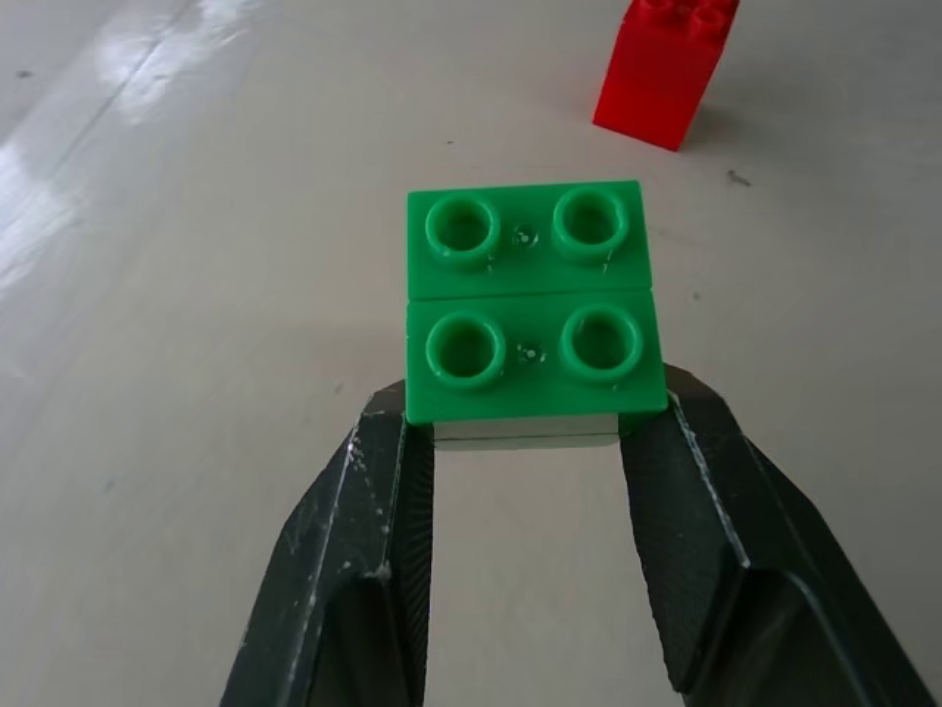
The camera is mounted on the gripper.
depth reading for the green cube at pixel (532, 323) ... 0.080 meters
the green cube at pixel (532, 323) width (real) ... 0.034 meters
